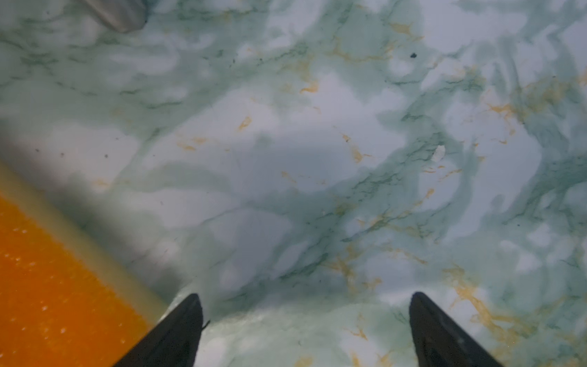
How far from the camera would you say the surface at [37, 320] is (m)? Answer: 0.095 m
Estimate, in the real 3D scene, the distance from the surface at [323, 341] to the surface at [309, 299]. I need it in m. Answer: 0.023 m
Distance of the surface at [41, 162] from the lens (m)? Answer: 0.110 m
